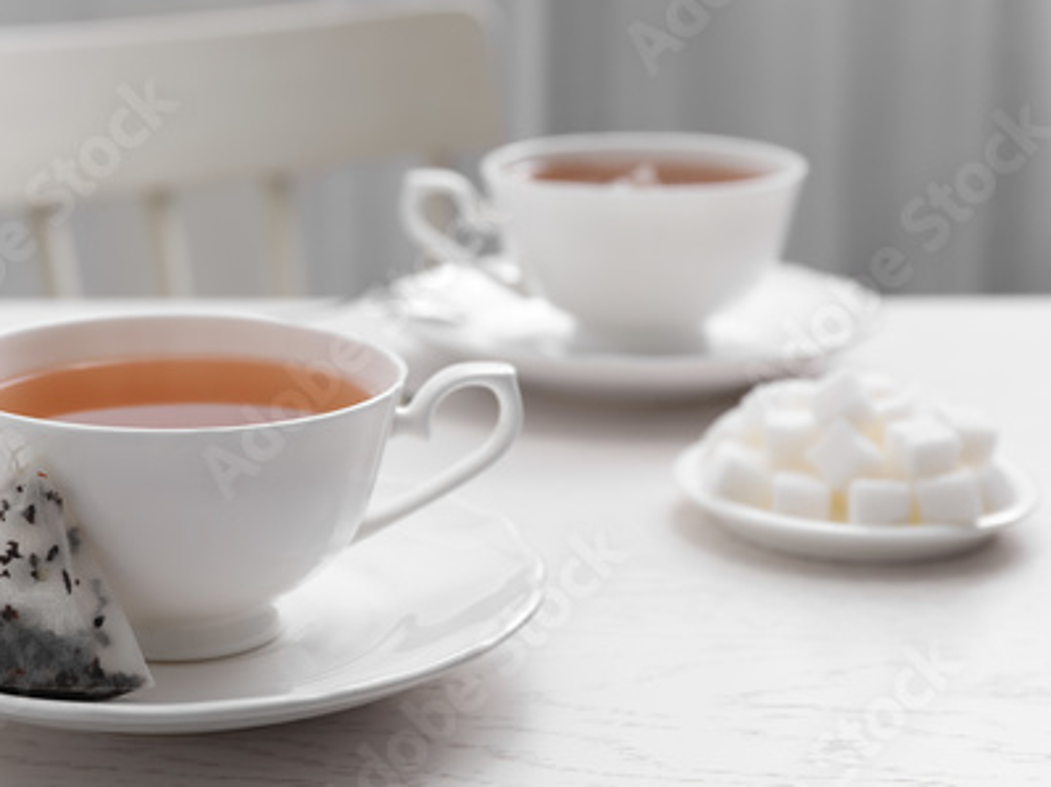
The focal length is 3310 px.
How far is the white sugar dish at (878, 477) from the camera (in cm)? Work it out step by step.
Edge pixels: (676, 477), (1028, 480)
Actual size ≈ 7.5 cm
Size in the image = √((1028 - 676)² + (480 - 477)²) = 352 px
Depth = focal length × actual size / size in the image = 3310 × 7.5 / 352 = 70.5 cm
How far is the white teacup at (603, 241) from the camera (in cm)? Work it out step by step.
Edge pixels: (399, 216), (792, 216)
Actual size ≈ 10.1 cm
Size in the image = 792 - 399 = 393 px
Depth = focal length × actual size / size in the image = 3310 × 10.1 / 393 = 85.1 cm
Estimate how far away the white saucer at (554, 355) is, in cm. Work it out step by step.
Edge pixels: (394, 312), (879, 312)
Actual size ≈ 12.7 cm
Size in the image = 879 - 394 = 485 px
Depth = focal length × actual size / size in the image = 3310 × 12.7 / 485 = 86.7 cm
